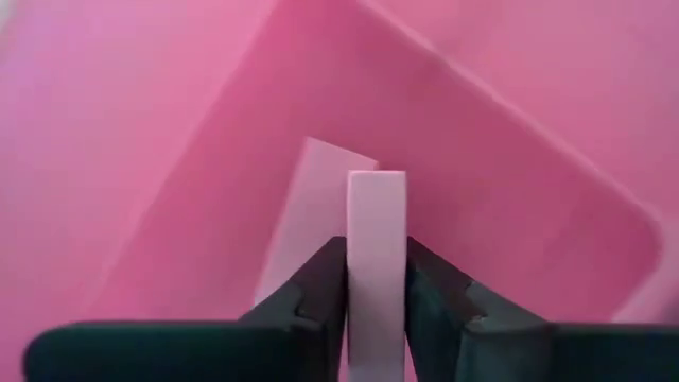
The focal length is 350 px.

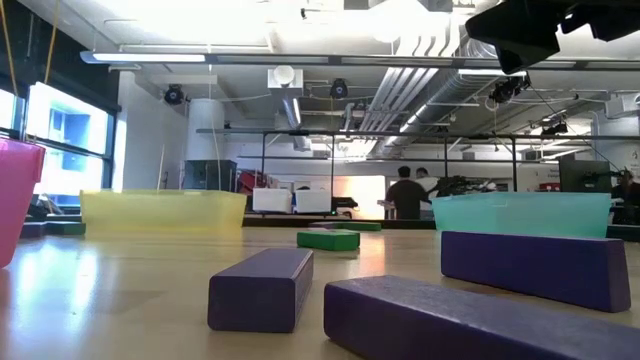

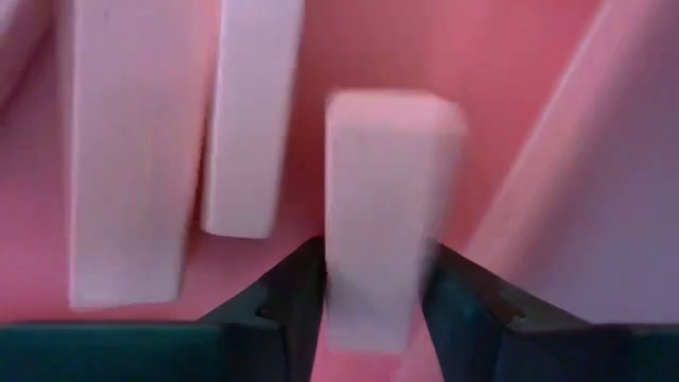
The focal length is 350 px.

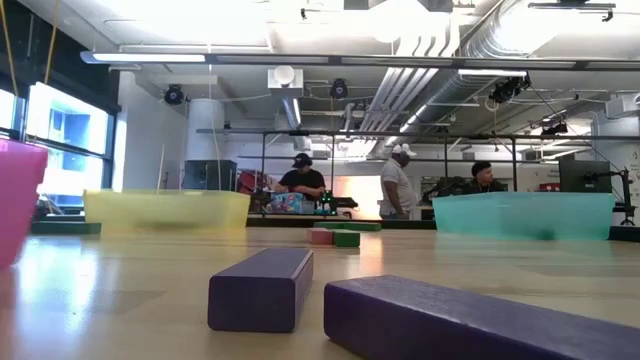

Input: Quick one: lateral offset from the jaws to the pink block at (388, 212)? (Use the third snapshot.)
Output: 1 mm to the right, approximately.
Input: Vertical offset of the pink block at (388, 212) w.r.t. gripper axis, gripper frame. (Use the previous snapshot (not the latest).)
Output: Should be 23 mm up.
